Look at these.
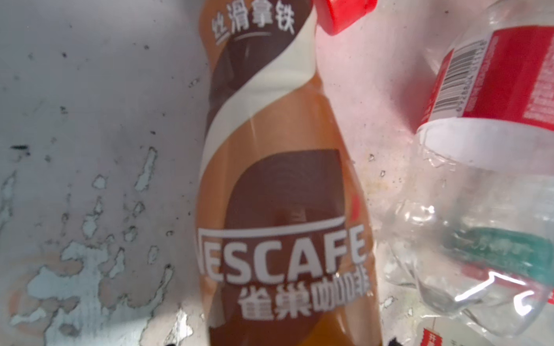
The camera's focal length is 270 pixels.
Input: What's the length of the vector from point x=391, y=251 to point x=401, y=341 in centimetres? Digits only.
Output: 5.7
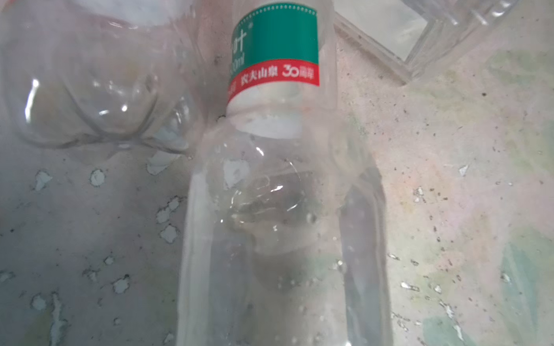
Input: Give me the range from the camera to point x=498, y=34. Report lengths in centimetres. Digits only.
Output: 16.8
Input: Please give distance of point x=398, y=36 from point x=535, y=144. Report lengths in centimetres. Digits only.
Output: 10.4
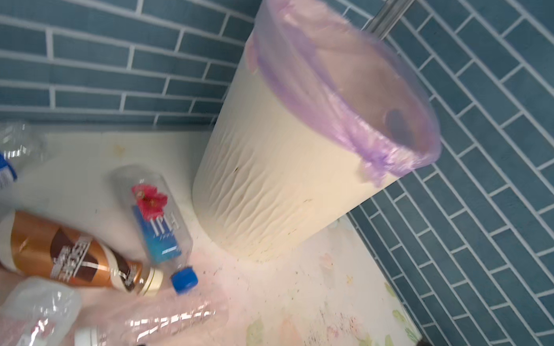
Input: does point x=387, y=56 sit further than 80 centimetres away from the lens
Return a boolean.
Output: false
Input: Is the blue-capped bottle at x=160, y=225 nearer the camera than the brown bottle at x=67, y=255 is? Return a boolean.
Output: false
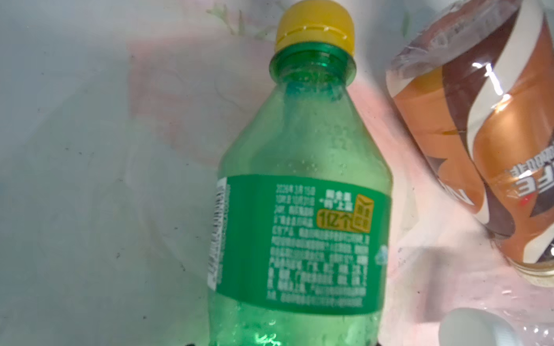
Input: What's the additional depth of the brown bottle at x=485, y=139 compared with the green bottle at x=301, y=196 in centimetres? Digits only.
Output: 4.0
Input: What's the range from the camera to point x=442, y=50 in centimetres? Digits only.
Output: 10.8
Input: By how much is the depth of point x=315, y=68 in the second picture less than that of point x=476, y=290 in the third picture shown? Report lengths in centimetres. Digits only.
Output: 44.8
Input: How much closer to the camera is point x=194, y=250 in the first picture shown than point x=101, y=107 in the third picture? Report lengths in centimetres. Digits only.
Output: 33.9
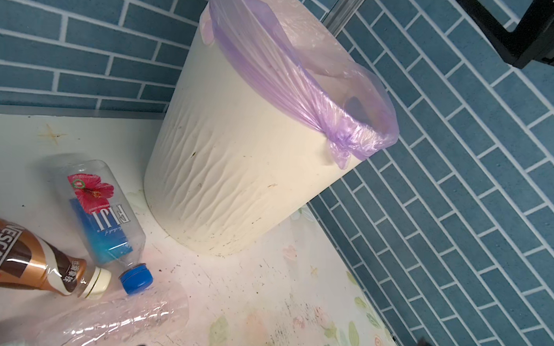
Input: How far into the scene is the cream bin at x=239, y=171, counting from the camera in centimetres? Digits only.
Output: 29.5
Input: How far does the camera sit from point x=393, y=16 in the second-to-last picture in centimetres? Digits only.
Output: 16.8
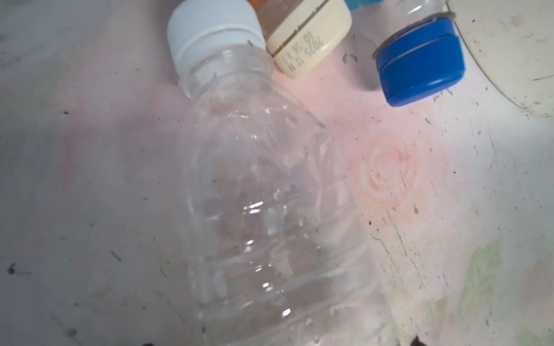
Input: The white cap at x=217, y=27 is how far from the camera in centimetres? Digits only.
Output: 8.9
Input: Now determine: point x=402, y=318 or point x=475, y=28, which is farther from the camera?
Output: point x=475, y=28
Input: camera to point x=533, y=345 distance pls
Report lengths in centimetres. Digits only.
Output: 16.9
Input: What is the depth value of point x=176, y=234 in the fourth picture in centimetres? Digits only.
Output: 11.2
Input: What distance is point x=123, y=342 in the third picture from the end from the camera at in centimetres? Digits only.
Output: 10.0
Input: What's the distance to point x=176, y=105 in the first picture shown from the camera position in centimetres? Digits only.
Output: 10.5
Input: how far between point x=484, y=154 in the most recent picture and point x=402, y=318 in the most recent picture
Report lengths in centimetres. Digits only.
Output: 11.2
